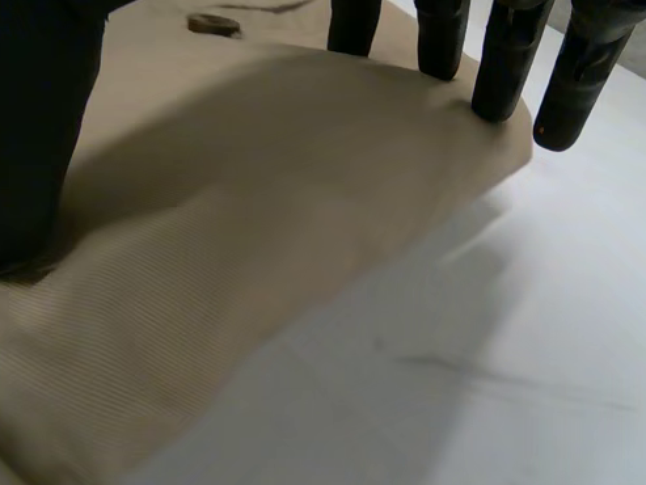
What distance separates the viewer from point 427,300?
169 millimetres

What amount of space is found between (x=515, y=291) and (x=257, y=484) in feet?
0.392

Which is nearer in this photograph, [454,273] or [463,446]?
[463,446]

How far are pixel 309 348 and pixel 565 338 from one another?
0.308 ft

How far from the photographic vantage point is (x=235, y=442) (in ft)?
0.378

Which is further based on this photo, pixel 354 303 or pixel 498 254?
pixel 498 254

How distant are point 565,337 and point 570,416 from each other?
0.111 ft

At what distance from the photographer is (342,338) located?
14.7 centimetres

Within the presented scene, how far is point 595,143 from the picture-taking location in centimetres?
32.4

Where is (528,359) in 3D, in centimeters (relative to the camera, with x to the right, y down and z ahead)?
(6.6, 3.8, 16.2)

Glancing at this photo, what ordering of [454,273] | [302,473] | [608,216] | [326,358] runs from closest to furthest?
1. [302,473]
2. [326,358]
3. [454,273]
4. [608,216]

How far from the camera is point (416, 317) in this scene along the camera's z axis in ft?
0.529

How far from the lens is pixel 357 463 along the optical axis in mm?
120

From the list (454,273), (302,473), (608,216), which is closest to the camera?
(302,473)

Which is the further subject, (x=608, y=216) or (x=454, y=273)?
(x=608, y=216)

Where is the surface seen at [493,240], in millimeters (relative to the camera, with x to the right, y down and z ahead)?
(69, -1, 207)

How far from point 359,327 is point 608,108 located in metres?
0.343

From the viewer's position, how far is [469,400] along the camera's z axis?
143 mm

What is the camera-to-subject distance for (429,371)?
14.7cm

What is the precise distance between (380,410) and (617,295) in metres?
0.128

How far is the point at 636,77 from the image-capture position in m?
0.511

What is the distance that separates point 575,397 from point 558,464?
0.028 metres

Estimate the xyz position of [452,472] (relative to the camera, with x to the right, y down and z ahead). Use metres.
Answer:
(0.032, 0.057, 0.125)
